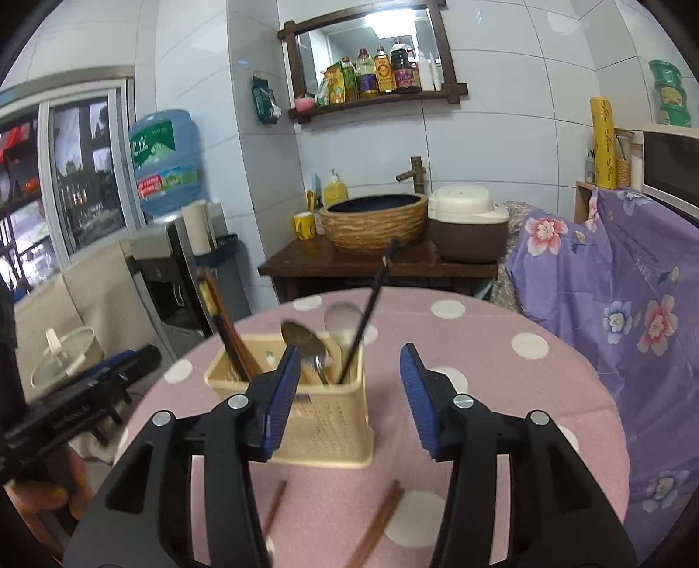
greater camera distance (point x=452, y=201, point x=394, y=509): Point x=452, y=201
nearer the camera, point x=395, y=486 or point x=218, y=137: Point x=395, y=486
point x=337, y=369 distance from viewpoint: 0.258 metres
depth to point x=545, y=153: 0.809 metres
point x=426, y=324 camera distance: 0.487 metres
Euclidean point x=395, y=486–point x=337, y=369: 0.150 metres
